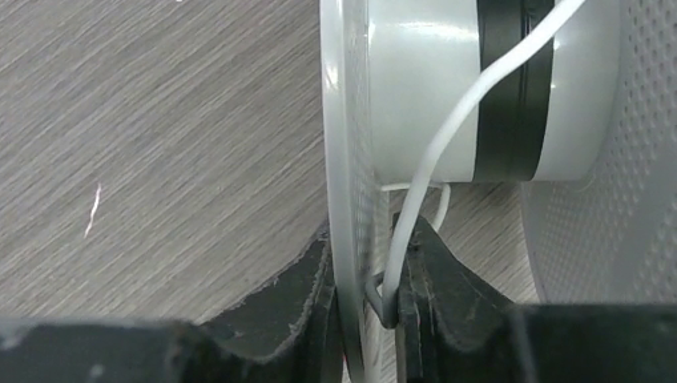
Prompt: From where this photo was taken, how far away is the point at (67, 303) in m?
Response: 0.280

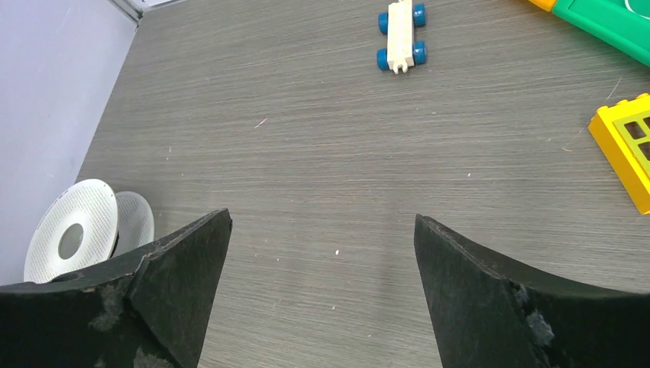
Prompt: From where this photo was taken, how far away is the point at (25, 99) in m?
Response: 0.648

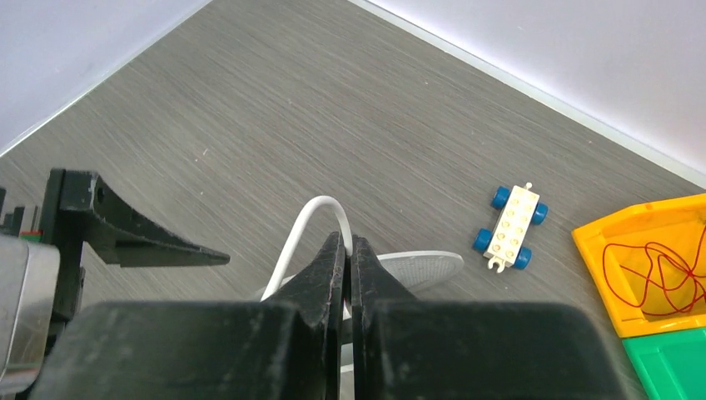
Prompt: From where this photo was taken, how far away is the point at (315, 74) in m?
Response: 0.567

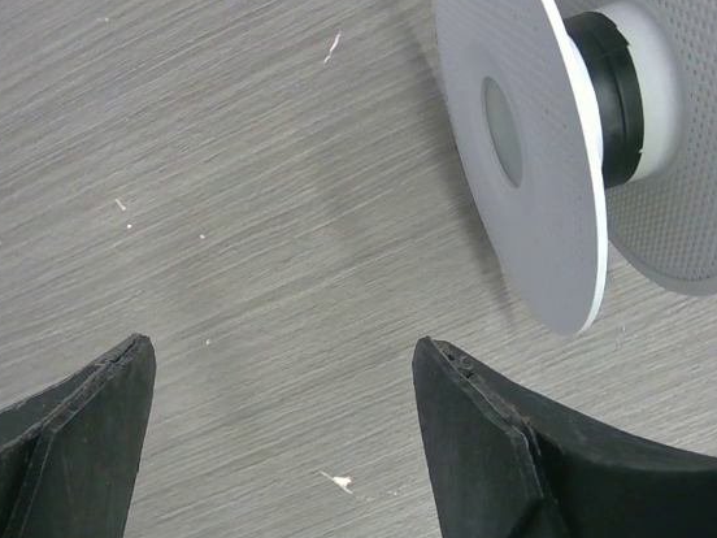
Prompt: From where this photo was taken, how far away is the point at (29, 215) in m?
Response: 0.394

